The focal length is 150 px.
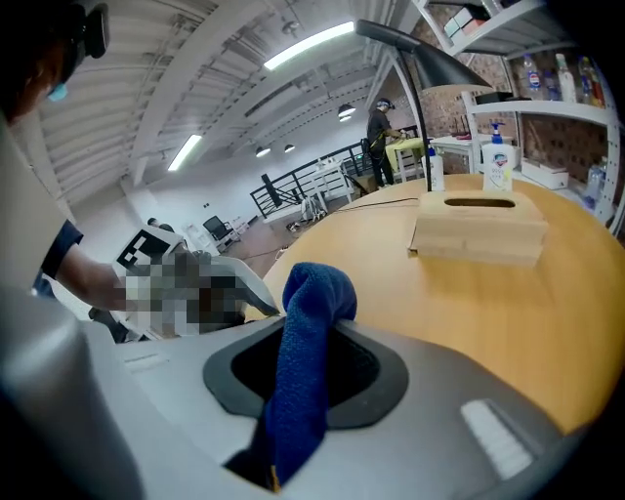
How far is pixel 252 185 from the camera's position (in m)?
4.778

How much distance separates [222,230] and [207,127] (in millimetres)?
2644

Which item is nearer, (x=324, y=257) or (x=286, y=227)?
(x=324, y=257)

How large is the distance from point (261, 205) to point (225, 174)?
1.740m

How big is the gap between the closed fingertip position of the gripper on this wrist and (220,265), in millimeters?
120

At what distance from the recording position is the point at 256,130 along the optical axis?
3805 millimetres

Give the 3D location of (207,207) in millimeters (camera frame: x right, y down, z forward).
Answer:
(-2938, -1091, 3648)

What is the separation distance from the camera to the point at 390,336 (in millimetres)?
67

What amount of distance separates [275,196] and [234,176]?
1.930m

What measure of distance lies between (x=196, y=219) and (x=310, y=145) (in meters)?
4.134

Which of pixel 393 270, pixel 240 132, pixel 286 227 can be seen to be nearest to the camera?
pixel 393 270

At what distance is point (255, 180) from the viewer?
485.7 centimetres

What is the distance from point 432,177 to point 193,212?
4.636 meters

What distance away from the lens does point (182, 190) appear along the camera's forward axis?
10.103 ft

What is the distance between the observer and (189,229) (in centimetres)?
309.8

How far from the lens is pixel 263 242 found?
117.43 inches

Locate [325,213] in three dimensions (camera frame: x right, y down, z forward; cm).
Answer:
(26.9, -58.6, 262.2)

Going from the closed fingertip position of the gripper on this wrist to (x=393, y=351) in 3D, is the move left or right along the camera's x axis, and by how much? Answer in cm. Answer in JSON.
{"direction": "right", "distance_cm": 4.5}

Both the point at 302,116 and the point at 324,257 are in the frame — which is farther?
the point at 302,116

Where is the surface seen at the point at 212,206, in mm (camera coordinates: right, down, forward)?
(-2855, -1141, 3765)

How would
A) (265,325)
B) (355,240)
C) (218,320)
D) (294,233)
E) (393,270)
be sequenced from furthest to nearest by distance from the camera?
(294,233), (355,240), (393,270), (218,320), (265,325)

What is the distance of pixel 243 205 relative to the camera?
453.7cm

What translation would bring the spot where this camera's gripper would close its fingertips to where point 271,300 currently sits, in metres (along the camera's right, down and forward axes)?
(-0.034, 0.004, 0.041)

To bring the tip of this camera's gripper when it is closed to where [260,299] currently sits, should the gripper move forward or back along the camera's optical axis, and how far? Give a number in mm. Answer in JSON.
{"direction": "forward", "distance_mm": 40}

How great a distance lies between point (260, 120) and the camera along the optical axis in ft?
11.665

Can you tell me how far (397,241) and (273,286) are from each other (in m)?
0.319
